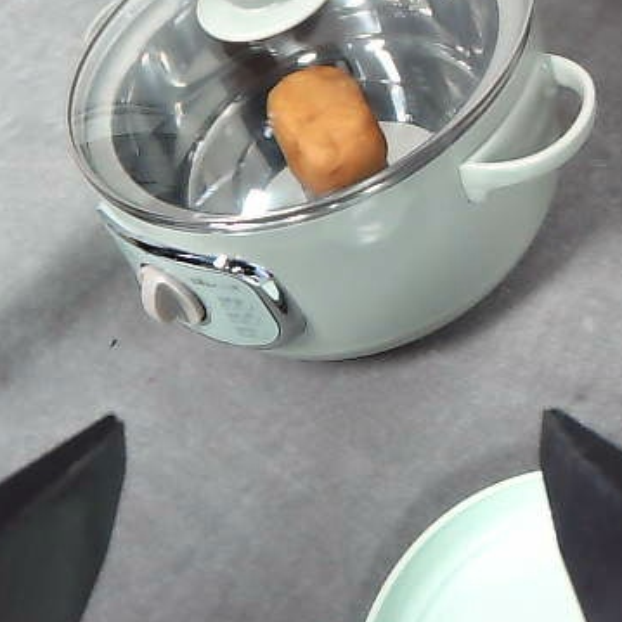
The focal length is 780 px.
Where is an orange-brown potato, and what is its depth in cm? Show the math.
Pixel: (324, 127)
Endpoints: (281, 148), (369, 107)
Size in the image = sqrt((369 - 281)^2 + (148 - 107)^2) = 97 px
Physical size ≈ 5.2 cm
Depth = focal length * physical size / size in the image = 780 * 5.2 / 97 = 41.8 cm
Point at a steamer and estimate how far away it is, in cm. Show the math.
Pixel: (454, 227)
Endpoints: (109, 233), (532, 33)
Size in the image = sqrt((532 - 109)^2 + (233 - 33)^2) = 468 px
Physical size ≈ 21.7 cm
Depth = focal length * physical size / size in the image = 780 * 21.7 / 468 = 36.2 cm
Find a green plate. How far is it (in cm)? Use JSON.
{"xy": [525, 600], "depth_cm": 32.7}
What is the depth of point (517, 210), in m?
0.365
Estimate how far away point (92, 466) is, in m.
0.108
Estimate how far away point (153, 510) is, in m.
0.412
